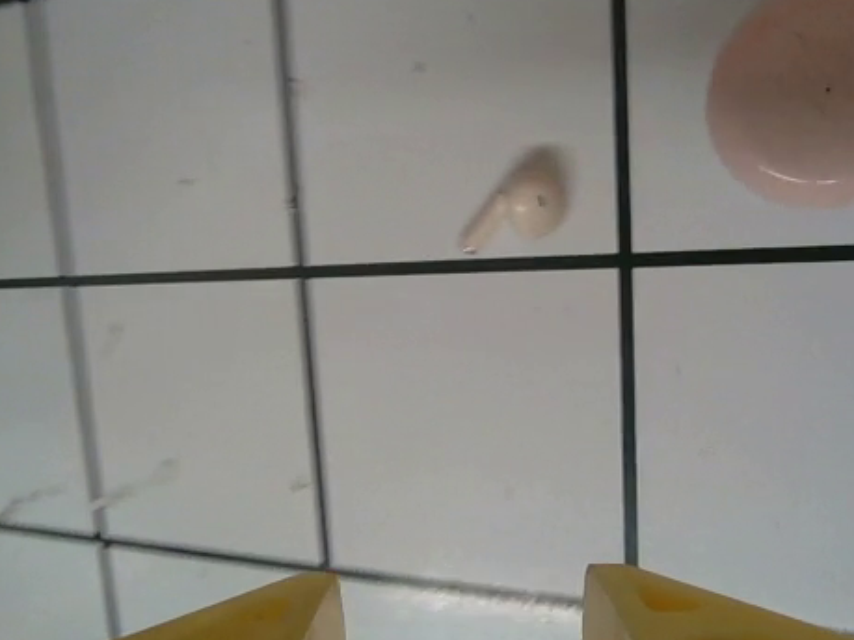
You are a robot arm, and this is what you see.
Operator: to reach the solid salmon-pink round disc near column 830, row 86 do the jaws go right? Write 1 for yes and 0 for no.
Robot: 1
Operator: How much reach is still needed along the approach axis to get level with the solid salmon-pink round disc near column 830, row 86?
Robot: The solid salmon-pink round disc near column 830, row 86: 9.5 centimeters.
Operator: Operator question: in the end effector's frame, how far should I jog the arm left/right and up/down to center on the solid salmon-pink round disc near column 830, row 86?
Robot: It's 8.0 centimeters to the right and 5.1 centimeters up in the gripper's frame.
